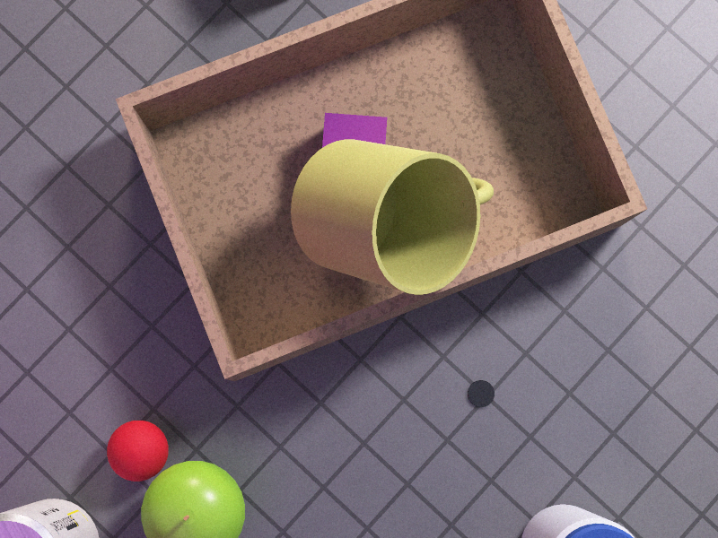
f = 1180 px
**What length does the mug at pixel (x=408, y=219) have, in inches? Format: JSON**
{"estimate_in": 4.8}

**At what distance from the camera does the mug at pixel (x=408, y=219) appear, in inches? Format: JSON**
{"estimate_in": 31.8}

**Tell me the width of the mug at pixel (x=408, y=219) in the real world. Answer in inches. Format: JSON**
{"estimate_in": 3.4}

